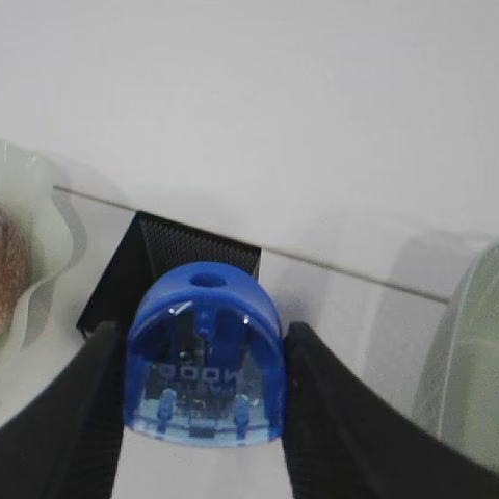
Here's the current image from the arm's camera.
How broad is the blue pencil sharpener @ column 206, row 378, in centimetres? 3.2 centimetres.
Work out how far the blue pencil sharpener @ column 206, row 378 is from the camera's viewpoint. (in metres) 0.105 metres.
